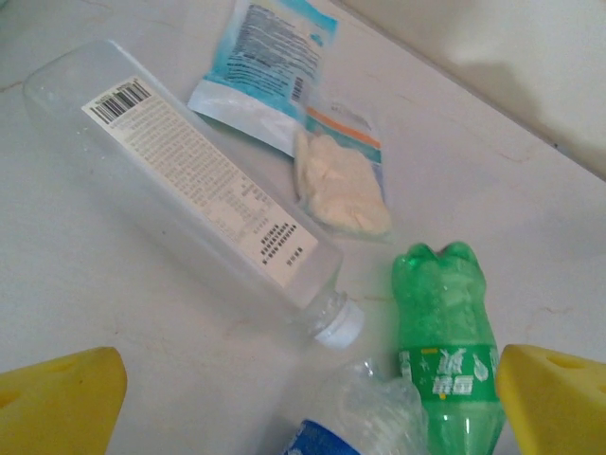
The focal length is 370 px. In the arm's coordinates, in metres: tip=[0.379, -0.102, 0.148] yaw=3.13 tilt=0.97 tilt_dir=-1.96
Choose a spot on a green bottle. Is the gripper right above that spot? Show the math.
Green bottle: pixel (445, 332)
Spot straight below the gripper: (195, 382)
Offset right in the image ≈ 0.133 m
Offset up in the image ≈ 0.028 m
Image right, in the arm's axes = (cos(yaw), sin(yaw)) = (cos(3.13), sin(3.13)) = (-1.000, 0.012)
Image up, in the arm's axes = (-sin(yaw), cos(yaw)) = (-0.012, -1.000)
Move = offset right × image right + offset up × image up = 0.133 × (-1.000, 0.012) + 0.028 × (-0.012, -1.000) = (-0.133, -0.026) m
New position = tip + move = (0.379, -0.102) + (-0.133, -0.026) = (0.246, -0.128) m
Distance to move = √((-0.133)² + (-0.026)²) = 0.136 m
Lined up (within 0.02 m)? 0.136 ≥ 0.02, so no
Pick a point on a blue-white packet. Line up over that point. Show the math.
Blue-white packet: pixel (266, 71)
Spot straight below the gripper: (195, 382)
Offset right in the image ≈ 0.023 m
Offset up in the image ≈ 0.215 m
Image right, in the arm's axes = (cos(yaw), sin(yaw)) = (cos(3.13), sin(3.13)) = (-1.000, 0.012)
Image up, in the arm's axes = (-sin(yaw), cos(yaw)) = (-0.012, -1.000)
Move = offset right × image right + offset up × image up = 0.023 × (-1.000, 0.012) + 0.215 × (-0.012, -1.000) = (-0.026, -0.215) m
New position = tip + move = (0.379, -0.102) + (-0.026, -0.215) = (0.353, -0.317) m
Distance to move = √((-0.026)² + (-0.215)²) = 0.217 m
Already lined up (within 0.02 m)? 0.217 ≥ 0.02, so no
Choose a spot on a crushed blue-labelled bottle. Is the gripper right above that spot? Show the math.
Crushed blue-labelled bottle: pixel (365, 417)
Spot straight below the gripper: (195, 382)
Offset right in the image ≈ 0.071 m
Offset up in the image ≈ -0.016 m
Image right, in the arm's axes = (cos(yaw), sin(yaw)) = (cos(3.13), sin(3.13)) = (-1.000, 0.012)
Image up, in the arm's axes = (-sin(yaw), cos(yaw)) = (-0.012, -1.000)
Move = offset right × image right + offset up × image up = 0.071 × (-1.000, 0.012) + (-0.016) × (-0.012, -1.000) = (-0.071, 0.017) m
New position = tip + move = (0.379, -0.102) + (-0.071, 0.017) = (0.308, -0.085) m
Distance to move = √((-0.071)² + 0.017²) = 0.073 m
Lined up (within 0.02 m)? 0.073 ≥ 0.02, so no
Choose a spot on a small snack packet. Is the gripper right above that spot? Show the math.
Small snack packet: pixel (341, 174)
Spot straight below the gripper: (195, 382)
Offset right in the image ≈ 0.088 m
Offset up in the image ≈ 0.145 m
Image right, in the arm's axes = (cos(yaw), sin(yaw)) = (cos(3.13), sin(3.13)) = (-1.000, 0.012)
Image up, in the arm's axes = (-sin(yaw), cos(yaw)) = (-0.012, -1.000)
Move = offset right × image right + offset up × image up = 0.088 × (-1.000, 0.012) + 0.145 × (-0.012, -1.000) = (-0.090, -0.144) m
New position = tip + move = (0.379, -0.102) + (-0.090, -0.144) = (0.289, -0.246) m
Distance to move = √((-0.090)² + (-0.144)²) = 0.170 m
Lined up (within 0.02 m)? 0.170 ≥ 0.02, so no
